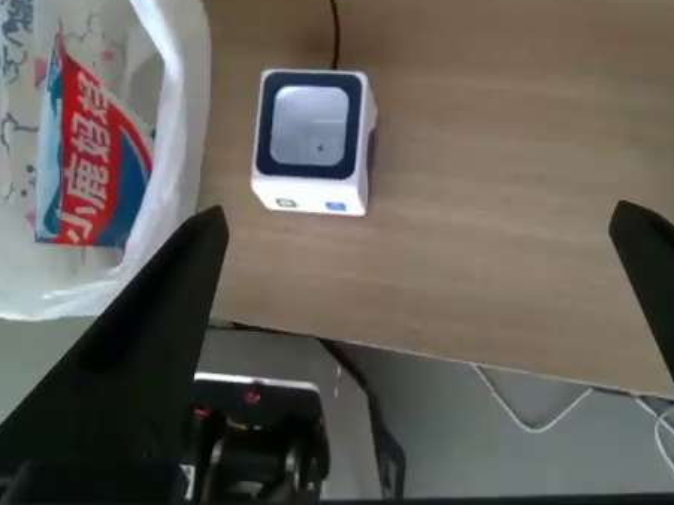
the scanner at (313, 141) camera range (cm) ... 40.5
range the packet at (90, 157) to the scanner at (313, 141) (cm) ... 16.9
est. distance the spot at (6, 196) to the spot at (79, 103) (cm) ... 9.4
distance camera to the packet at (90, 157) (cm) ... 38.3
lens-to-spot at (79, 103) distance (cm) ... 37.3
